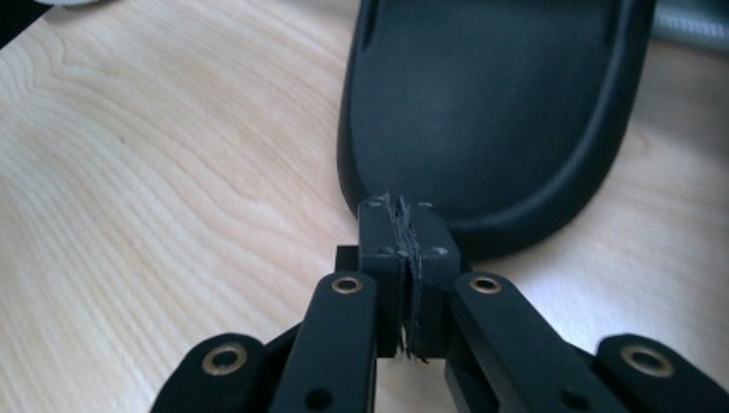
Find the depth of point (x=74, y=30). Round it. 28 centimetres
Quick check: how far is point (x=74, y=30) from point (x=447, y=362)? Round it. 35 centimetres
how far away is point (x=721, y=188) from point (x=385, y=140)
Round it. 10 centimetres
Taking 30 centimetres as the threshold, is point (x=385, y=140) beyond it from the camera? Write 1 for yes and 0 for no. 0
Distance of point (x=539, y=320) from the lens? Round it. 6 centimetres
